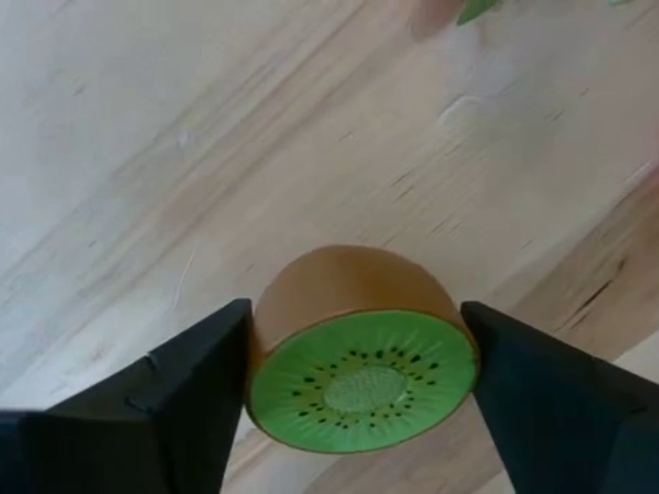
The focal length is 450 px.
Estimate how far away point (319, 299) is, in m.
0.087
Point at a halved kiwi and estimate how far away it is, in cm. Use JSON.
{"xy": [364, 354], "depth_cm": 8.7}
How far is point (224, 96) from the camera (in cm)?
10.6
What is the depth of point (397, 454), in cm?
13.9
